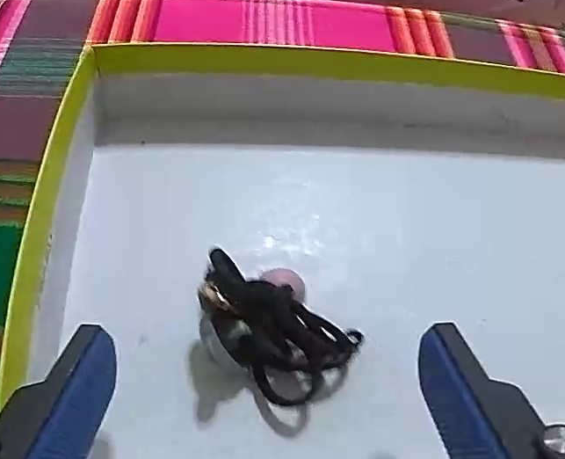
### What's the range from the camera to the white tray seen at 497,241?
186 millimetres

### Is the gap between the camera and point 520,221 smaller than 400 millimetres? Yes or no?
yes

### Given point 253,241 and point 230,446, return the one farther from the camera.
point 253,241

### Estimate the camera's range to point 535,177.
205 millimetres

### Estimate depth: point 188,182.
184 millimetres

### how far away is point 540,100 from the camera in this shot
201 millimetres

